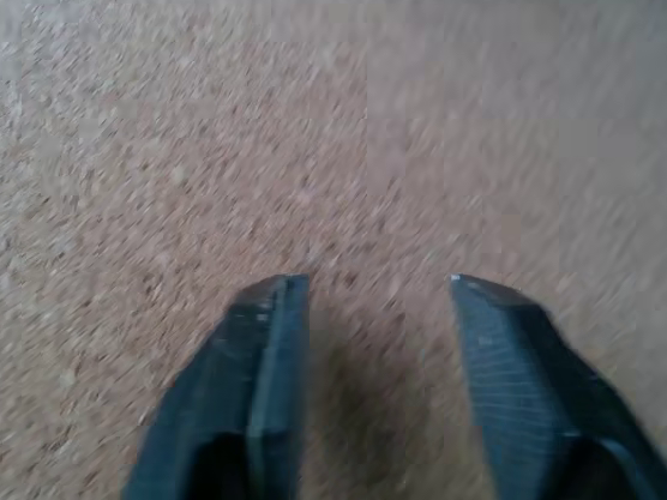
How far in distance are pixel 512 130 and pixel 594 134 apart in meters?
0.03

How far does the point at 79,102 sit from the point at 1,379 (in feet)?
0.24

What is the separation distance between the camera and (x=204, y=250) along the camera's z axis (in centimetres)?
11.3

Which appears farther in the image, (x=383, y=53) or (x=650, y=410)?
(x=383, y=53)

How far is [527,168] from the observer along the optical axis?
5.44 inches

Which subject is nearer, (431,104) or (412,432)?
(412,432)

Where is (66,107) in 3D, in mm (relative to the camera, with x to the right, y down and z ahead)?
(-71, -38, 124)

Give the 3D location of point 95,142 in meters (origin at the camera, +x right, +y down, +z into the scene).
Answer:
(-0.061, -0.028, 0.121)

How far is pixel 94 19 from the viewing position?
139mm

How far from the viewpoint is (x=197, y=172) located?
12.2 centimetres

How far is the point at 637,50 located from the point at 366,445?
0.17 metres

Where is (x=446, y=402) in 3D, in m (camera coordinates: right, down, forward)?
(0.025, 0.034, 0.105)

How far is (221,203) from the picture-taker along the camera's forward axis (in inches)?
4.67

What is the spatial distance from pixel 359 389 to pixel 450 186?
0.06 metres

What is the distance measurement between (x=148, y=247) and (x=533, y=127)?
0.12 m

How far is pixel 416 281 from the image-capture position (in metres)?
0.12

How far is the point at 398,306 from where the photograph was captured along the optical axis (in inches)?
4.47

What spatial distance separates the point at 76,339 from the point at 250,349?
0.05m

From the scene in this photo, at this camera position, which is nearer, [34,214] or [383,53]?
[34,214]

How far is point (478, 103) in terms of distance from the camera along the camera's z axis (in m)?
0.15

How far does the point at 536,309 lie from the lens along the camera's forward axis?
0.08 metres
